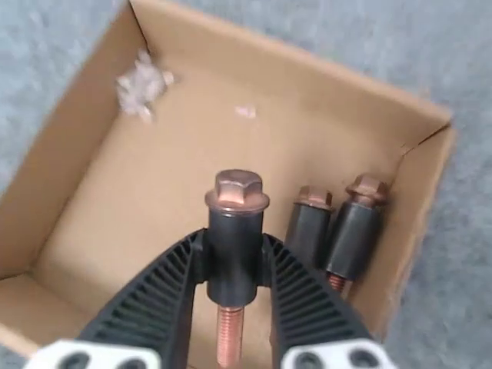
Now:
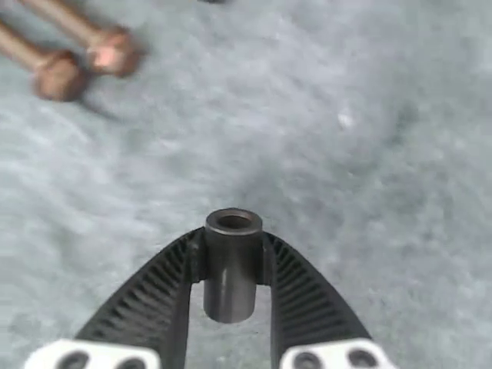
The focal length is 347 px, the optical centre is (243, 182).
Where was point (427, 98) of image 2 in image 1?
out of view
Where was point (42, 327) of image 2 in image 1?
out of view
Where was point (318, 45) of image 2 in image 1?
out of view
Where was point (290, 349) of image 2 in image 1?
on the gripper
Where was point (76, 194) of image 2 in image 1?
out of view
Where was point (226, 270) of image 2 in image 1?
moved
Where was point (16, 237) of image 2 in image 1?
out of view
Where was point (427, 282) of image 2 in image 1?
out of view
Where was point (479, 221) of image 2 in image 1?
out of view
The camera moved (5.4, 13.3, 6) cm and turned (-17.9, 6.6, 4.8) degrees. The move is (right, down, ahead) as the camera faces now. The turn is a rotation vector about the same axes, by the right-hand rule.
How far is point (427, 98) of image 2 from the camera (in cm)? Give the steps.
Match in image 1: out of view, so can't triangulate
Depth ~ 14.5 cm
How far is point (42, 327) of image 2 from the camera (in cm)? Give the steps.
Match in image 1: out of view, so can't triangulate
Depth ~ 15.1 cm
